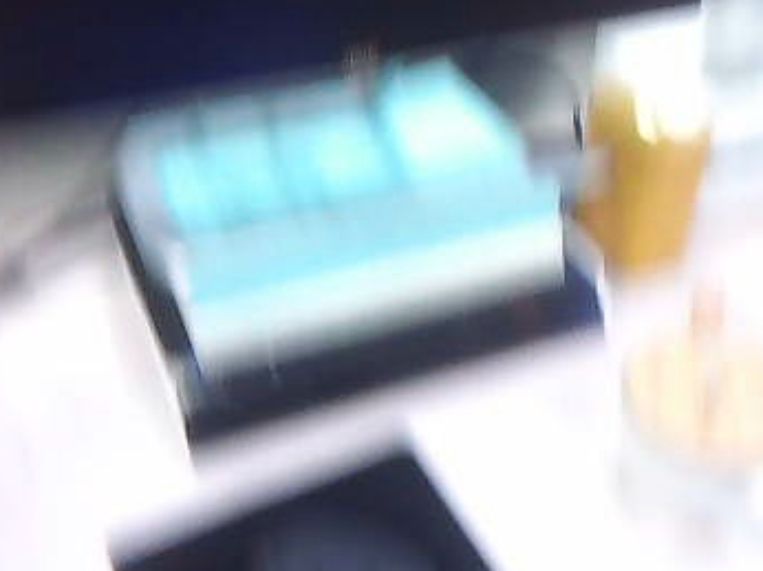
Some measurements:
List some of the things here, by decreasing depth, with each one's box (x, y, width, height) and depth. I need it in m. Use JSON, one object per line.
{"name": "yellow mug", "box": [576, 82, 136, 189], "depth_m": 0.692}
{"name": "bright blue object", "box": [154, 62, 406, 240], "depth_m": 0.669}

